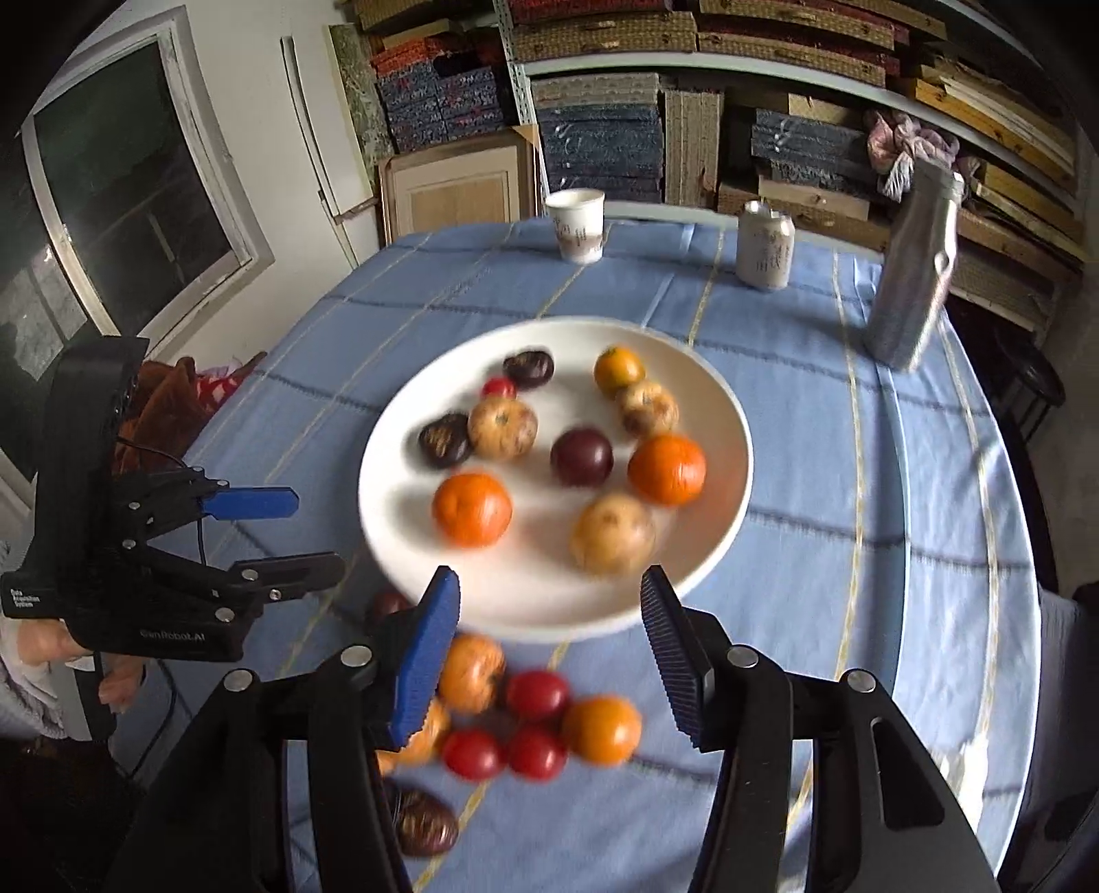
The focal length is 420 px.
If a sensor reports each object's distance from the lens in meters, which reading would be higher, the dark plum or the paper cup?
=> the paper cup
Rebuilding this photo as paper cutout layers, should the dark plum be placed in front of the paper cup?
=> yes
